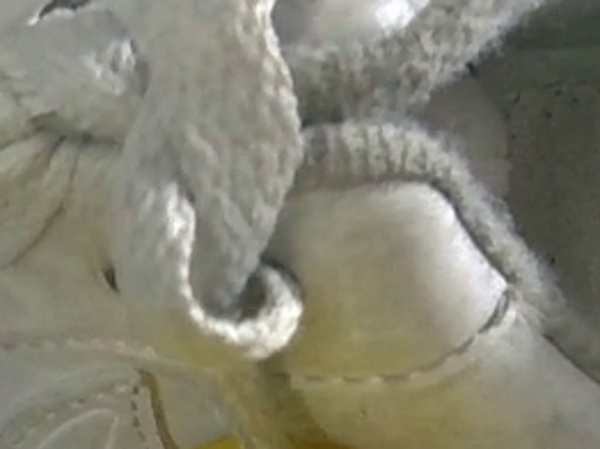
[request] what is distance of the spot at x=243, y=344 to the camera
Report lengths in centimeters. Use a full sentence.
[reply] From the lens, the spot at x=243, y=344 is about 6.2 centimeters away.
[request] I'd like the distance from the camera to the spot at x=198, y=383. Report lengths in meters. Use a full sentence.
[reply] The camera is separated from the spot at x=198, y=383 by 0.084 meters.
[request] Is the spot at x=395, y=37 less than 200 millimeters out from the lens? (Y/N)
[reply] Y
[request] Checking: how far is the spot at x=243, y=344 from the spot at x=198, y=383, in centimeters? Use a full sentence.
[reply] The distance from the spot at x=243, y=344 to the spot at x=198, y=383 is 2.3 centimeters.
